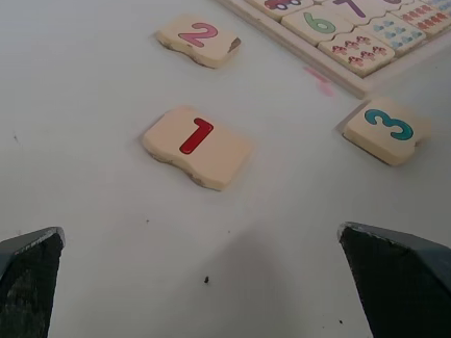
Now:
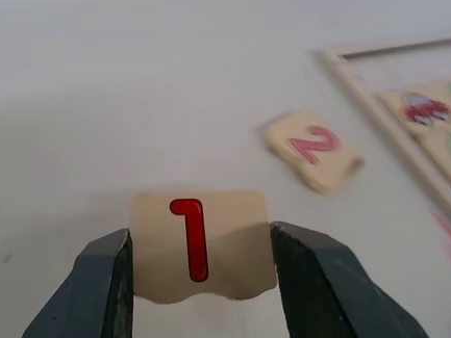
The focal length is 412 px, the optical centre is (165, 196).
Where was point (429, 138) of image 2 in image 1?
[289, 18]
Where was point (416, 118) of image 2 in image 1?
[275, 6]
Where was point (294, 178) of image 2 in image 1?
[188, 60]
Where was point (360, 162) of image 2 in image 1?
[238, 41]
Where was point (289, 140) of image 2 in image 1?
[177, 35]
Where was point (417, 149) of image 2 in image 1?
[281, 28]
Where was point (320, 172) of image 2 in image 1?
[207, 50]
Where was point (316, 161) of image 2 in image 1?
[202, 45]
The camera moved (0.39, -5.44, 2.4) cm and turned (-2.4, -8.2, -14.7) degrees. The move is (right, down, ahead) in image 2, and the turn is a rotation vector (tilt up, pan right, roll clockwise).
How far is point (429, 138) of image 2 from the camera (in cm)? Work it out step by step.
In image 1: (289, 18)
Lens distortion: small
With the camera's turn undone = (289, 18) rotated by (2.4, 8.2, 14.7) degrees = (407, 34)
Parallax in y = 34 - 138 = -104 px
Pixels from centre = 34 - 196 = -162 px
Depth = (focal length * move down - pixels from centre * move ahead) / parallax = (412 * (-5.44) - (-162) * 2.4) / (-104) = (-2241.28 - (-388.8)) / (-104) = -1852.48 / (-104) = 17.8 cm
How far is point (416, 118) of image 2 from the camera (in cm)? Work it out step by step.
In image 1: (275, 6)
Lens distortion: small
With the camera's turn undone = (275, 6) rotated by (2.4, 8.2, 14.7) degrees = (395, 18)
Parallax in y = 18 - 118 = -100 px
Pixels from centre = 18 - 196 = -178 px
Depth = (focal length * move down - pixels from centre * move ahead) / parallax = (412 * (-5.44) - (-178) * 2.4) / (-100) = (-2241.28 - (-427.2)) / (-100) = -1814.08 / (-100) = 18.1 cm
